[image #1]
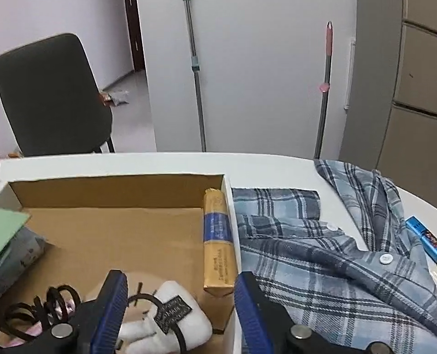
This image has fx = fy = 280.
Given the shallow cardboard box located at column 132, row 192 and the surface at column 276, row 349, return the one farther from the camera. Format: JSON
{"answer": "shallow cardboard box located at column 132, row 192"}
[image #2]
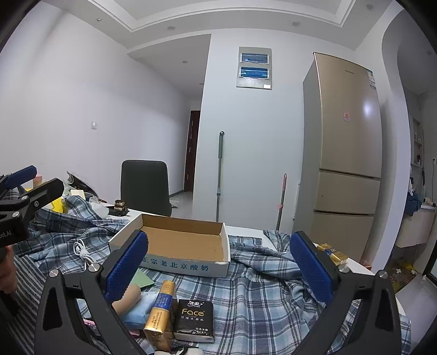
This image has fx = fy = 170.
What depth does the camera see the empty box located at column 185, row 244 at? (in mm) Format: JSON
{"answer_mm": 386}
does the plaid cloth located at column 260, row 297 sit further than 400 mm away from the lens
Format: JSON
{"answer": false}
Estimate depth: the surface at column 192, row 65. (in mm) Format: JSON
{"answer_mm": 2335}
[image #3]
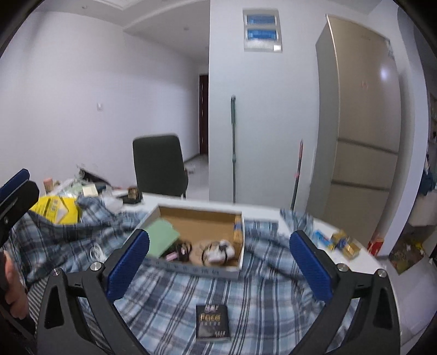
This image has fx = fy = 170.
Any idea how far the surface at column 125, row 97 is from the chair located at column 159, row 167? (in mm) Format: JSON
{"answer_mm": 1474}
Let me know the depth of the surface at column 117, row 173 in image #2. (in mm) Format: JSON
{"answer_mm": 2095}
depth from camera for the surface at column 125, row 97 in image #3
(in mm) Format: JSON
{"answer_mm": 1812}
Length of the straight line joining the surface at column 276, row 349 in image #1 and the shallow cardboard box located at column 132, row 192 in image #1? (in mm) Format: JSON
{"answer_mm": 223}
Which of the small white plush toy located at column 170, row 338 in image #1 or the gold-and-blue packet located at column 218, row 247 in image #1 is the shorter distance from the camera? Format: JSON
{"answer": "small white plush toy"}
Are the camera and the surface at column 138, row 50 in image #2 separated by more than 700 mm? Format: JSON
{"answer": true}
